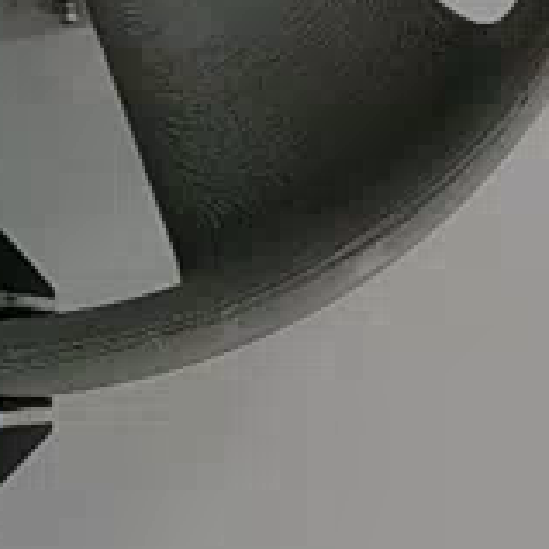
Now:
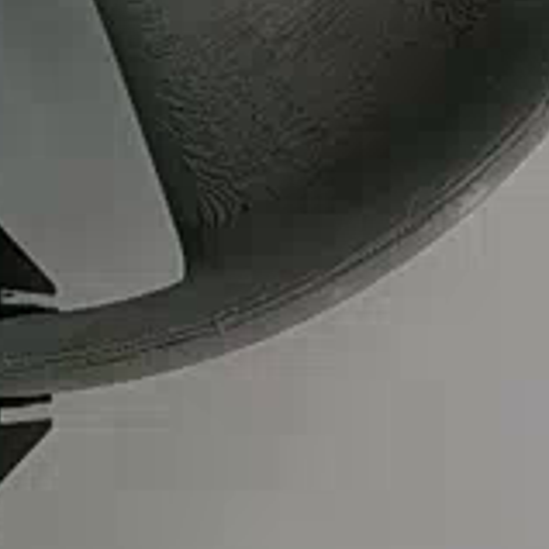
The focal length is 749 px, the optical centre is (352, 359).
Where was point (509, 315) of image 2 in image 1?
[359, 508]
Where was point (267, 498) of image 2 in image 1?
out of view
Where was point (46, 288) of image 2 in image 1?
on the gripper
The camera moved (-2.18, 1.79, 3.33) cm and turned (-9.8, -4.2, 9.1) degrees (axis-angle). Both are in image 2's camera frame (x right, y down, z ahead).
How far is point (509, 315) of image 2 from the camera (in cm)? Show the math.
In image 1: (359, 508)
Lens distortion: small
With the camera's turn undone = (359, 508) rotated by (9.8, 4.2, -9.1) degrees = (426, 372)
Parallax in x = 426 - 509 = -83 px
Pixels from centre = 426 - 352 = 74 px
Depth = (focal length × move right - pixels from centre × move ahead) / parallax = (749 × (-2.18) - 74 × 3.33) / (-83) = (-1632.82 - 246.42) / (-83) = -1879.24 / (-83) = 22.6 cm
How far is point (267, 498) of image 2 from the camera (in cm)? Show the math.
In image 1: out of view, so can't triangulate
Depth ≈ 22.7 cm
